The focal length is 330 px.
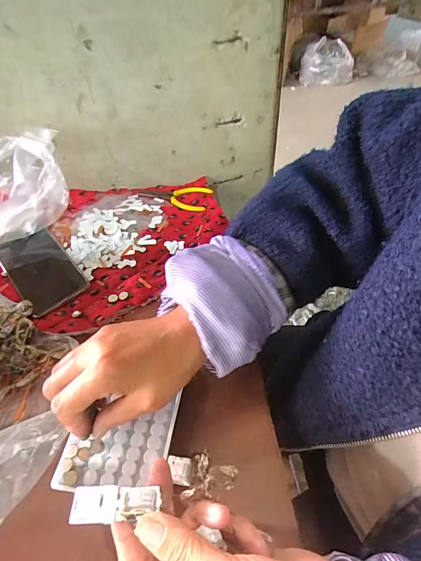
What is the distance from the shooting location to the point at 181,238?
481 millimetres

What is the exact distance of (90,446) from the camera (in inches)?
11.88

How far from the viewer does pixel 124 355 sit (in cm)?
24.7

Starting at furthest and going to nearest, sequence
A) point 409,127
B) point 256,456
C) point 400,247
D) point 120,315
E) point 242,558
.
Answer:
point 120,315 → point 256,456 → point 409,127 → point 400,247 → point 242,558

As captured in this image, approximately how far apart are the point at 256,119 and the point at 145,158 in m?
0.187

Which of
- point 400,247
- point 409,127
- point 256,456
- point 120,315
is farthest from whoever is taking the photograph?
point 120,315

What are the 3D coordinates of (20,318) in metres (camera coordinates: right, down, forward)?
(-0.226, 0.045, 0.392)

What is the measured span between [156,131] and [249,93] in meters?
0.151

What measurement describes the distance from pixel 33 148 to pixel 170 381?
418 mm

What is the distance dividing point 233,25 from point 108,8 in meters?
0.161

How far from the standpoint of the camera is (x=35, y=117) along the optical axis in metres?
0.475

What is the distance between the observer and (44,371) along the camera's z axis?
36.3cm

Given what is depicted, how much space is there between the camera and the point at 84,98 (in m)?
0.463

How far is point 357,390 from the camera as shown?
0.245m

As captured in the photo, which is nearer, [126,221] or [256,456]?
[256,456]

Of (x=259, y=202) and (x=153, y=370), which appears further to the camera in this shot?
(x=259, y=202)

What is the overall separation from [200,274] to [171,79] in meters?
0.336

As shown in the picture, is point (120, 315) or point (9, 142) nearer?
point (120, 315)

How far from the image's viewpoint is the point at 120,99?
1.544 feet

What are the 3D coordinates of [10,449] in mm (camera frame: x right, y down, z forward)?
(-166, 140, 274)

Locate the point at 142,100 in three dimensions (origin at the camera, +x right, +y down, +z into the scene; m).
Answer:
(-0.098, -0.259, 0.475)

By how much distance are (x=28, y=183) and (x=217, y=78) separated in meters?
0.309

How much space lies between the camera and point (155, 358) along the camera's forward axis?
0.848 ft
